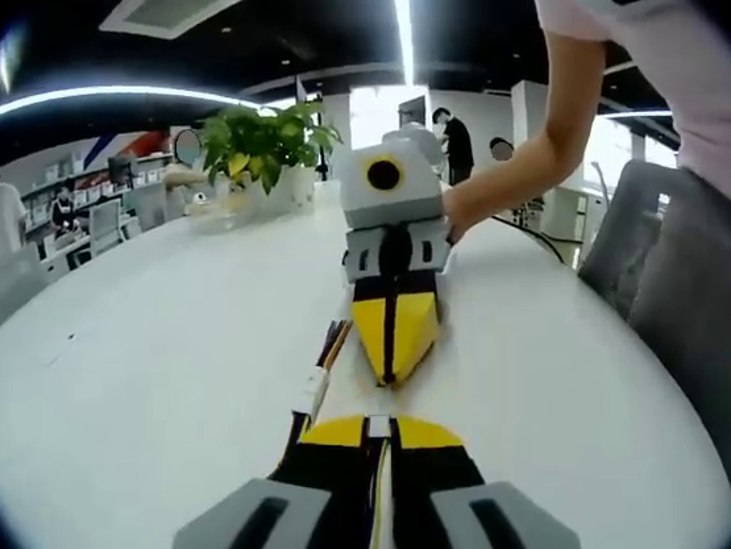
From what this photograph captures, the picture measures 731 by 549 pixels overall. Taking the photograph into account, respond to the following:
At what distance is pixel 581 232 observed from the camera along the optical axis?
3041mm

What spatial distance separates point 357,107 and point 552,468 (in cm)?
600.3

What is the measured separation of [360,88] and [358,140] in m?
1.177

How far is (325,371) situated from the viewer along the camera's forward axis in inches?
6.14

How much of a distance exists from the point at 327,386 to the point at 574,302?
0.764 ft

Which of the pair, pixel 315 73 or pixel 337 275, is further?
pixel 315 73

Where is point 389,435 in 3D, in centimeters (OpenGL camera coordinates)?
(0.9, -6.6, -10.1)

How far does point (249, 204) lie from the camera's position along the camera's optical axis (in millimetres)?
614

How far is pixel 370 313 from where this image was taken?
0.517 ft

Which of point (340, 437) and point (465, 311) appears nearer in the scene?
point (340, 437)

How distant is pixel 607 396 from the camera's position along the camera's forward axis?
0.345 ft

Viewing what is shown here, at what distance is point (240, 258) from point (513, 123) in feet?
19.972

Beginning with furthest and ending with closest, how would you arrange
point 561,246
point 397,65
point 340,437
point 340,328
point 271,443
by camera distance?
point 397,65, point 561,246, point 340,328, point 271,443, point 340,437

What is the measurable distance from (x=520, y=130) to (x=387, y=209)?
18.294 ft

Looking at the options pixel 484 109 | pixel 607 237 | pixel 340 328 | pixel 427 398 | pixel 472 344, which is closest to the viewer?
pixel 427 398

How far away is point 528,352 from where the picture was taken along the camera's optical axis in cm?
15.8

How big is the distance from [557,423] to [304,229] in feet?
1.565

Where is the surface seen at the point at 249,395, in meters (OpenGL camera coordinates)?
(-0.069, -0.069, -0.141)

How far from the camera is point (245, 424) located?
12.1 centimetres

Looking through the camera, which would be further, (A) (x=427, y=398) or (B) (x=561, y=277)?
(B) (x=561, y=277)

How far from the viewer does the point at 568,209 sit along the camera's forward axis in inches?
118.53

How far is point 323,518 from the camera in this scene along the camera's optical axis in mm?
44

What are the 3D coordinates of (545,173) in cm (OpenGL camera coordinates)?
(22.4, 13.1, -27.8)
